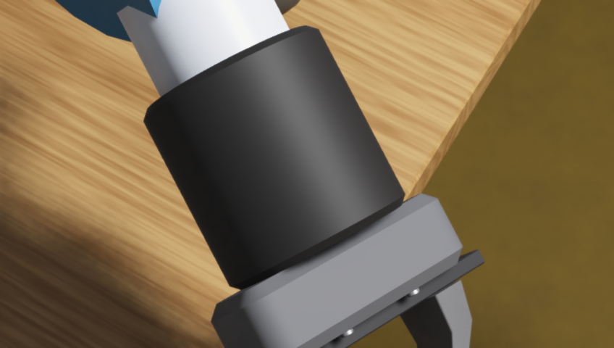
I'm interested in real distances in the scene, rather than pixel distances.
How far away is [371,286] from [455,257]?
0.042 m

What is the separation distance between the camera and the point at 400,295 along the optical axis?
1.767 feet

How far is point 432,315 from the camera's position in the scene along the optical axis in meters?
0.555

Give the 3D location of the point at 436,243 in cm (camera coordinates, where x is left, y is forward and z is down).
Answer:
(-4.8, 54.9, 2.6)

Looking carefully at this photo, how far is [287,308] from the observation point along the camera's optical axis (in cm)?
50.9

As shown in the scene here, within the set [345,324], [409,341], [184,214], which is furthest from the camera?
[409,341]

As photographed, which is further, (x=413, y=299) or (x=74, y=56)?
(x=74, y=56)

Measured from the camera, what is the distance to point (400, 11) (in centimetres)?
74.1

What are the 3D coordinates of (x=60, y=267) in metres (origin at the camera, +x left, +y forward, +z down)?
(0.113, 0.676, 0.043)

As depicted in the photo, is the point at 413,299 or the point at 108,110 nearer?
the point at 413,299

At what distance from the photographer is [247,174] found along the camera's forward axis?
51.1cm

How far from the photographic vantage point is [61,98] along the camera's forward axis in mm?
717

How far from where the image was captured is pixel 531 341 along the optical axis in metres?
1.428

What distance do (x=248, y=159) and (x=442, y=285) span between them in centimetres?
9.9

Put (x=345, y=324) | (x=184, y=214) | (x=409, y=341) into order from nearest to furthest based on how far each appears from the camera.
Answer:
(x=345, y=324) < (x=184, y=214) < (x=409, y=341)

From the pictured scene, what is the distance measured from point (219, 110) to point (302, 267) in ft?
0.205

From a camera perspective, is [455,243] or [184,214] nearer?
[455,243]

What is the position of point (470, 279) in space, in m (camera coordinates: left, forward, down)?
(-0.162, 1.458, 0.104)

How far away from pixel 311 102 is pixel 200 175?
0.154 feet

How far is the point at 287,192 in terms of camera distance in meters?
0.510

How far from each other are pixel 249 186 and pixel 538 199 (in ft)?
3.343

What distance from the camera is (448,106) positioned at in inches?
28.19

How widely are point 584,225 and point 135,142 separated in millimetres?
862
